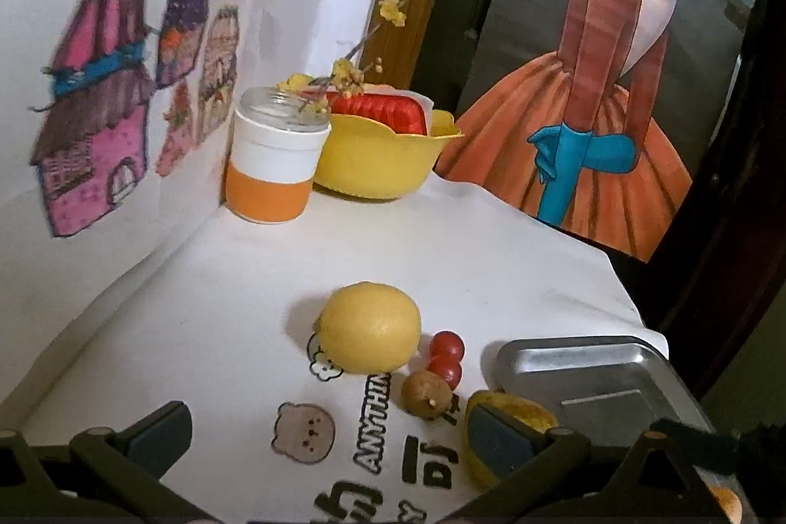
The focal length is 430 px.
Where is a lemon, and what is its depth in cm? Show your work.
Position in the image: (369, 324)
Opposite edges: (319, 332), (420, 322)
Span in pixels = √((420 - 319)² + (332 - 322)²) = 101 px
Real span ≈ 5.9 cm
Distance = focal length × real span / span in pixels = 430 × 5.9 / 101 = 25.1 cm
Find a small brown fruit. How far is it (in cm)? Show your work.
Position in the image: (428, 395)
Opposite edges: (417, 415), (437, 375)
Span in pixels = √((437 - 417)² + (415 - 375)²) = 45 px
Real span ≈ 2.5 cm
Distance = focal length × real span / span in pixels = 430 × 2.5 / 45 = 23.9 cm
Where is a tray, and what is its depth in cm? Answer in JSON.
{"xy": [605, 387], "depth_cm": 29.8}
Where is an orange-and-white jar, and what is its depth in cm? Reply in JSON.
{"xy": [278, 139], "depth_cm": 32.8}
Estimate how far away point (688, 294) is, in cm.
81.8
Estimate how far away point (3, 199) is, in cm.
12.9
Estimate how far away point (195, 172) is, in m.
0.297
